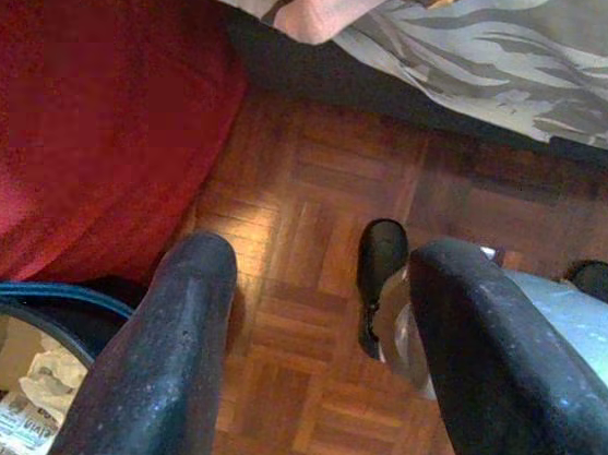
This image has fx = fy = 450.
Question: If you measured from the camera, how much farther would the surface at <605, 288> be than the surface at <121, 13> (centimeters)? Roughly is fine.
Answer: 28 centimetres

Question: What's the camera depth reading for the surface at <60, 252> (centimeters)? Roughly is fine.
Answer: 39 centimetres

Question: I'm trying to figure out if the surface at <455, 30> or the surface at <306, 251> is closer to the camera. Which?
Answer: the surface at <455, 30>

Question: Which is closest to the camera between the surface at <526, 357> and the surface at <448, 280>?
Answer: the surface at <526, 357>

